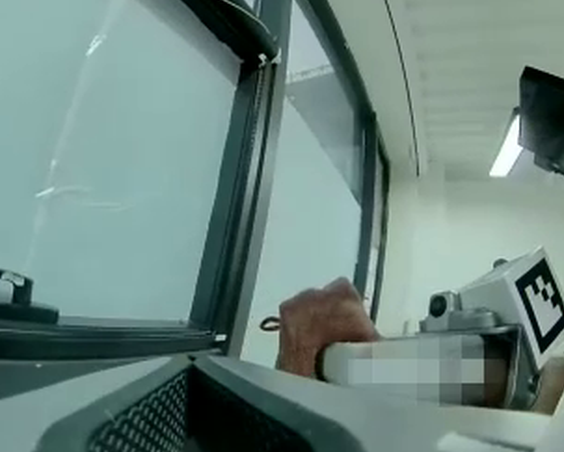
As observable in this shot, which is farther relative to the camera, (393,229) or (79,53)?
(393,229)

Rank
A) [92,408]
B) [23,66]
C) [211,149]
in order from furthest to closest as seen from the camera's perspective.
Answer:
[211,149] > [23,66] > [92,408]

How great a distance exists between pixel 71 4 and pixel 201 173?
1.438 feet

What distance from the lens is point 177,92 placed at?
1.792 ft

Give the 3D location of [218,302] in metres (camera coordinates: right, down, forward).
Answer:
(-0.140, 0.179, 0.633)

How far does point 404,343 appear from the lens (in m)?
0.16

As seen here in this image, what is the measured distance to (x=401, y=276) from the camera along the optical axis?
2.96 metres

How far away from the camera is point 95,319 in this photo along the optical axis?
1.317ft

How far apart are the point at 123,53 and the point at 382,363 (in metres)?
0.59

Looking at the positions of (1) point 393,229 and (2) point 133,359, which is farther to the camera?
(1) point 393,229

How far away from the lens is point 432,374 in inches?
6.12

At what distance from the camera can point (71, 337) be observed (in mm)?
318

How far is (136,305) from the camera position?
485 mm

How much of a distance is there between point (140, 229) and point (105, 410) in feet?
1.59

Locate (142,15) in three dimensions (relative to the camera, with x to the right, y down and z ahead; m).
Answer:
(-0.253, -0.434, 0.441)

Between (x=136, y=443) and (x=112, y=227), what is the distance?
1.473ft

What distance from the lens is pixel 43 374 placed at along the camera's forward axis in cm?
27.2

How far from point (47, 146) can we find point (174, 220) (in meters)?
0.29

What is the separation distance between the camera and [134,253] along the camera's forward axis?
47.6 cm

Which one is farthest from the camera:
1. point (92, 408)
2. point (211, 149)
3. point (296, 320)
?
point (211, 149)

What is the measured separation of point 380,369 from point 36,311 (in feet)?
1.38

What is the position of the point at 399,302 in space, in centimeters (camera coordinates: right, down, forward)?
(120.4, 75.5, 289.1)

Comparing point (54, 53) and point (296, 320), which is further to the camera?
point (54, 53)
